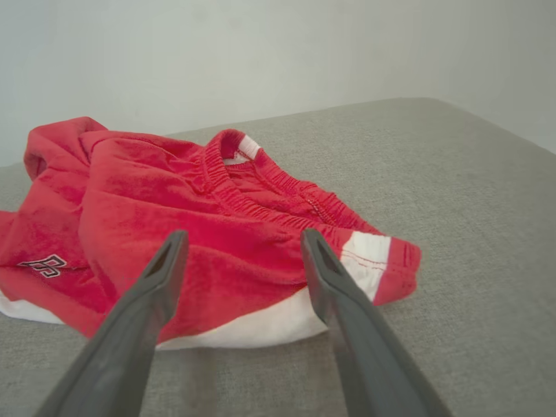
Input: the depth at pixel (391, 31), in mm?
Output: approximately 558 mm
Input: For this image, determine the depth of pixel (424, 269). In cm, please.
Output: approximately 17.4 cm
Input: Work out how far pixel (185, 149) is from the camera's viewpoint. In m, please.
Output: approximately 0.249 m
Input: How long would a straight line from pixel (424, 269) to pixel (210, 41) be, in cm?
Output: approximately 52.3 cm
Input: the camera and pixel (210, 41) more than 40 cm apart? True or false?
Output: true
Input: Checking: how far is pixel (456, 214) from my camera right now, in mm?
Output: approximately 212 mm
